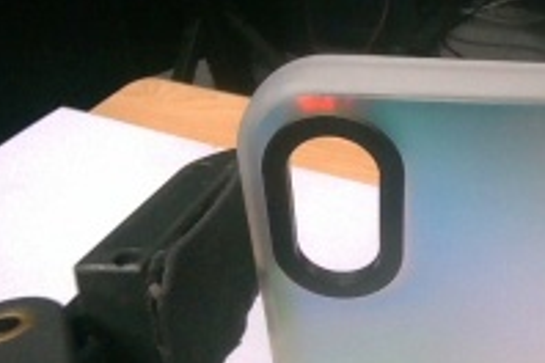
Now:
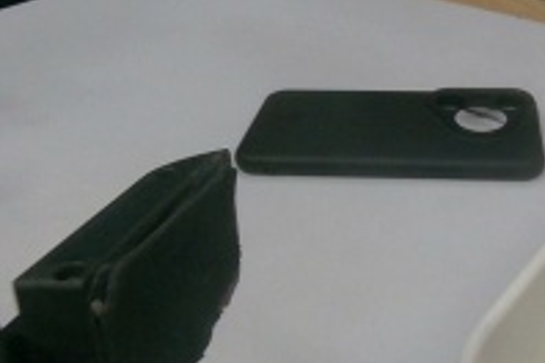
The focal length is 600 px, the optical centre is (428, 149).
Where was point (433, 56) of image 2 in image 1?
hidden
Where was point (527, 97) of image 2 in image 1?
out of view
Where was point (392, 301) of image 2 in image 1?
out of view
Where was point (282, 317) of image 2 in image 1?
out of view
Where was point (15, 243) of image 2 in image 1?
out of view
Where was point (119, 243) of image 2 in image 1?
on the gripper
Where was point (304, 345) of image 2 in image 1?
out of view
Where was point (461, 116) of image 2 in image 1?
out of view
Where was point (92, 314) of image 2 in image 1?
on the gripper
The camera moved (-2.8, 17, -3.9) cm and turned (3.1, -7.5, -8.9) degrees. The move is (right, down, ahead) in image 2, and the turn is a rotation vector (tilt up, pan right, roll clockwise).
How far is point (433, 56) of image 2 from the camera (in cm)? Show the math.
Match in image 1: hidden, so can't triangulate
Depth: about 42.7 cm
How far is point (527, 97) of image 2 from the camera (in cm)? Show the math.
Match in image 1: out of view, so can't triangulate
Depth: about 34.9 cm
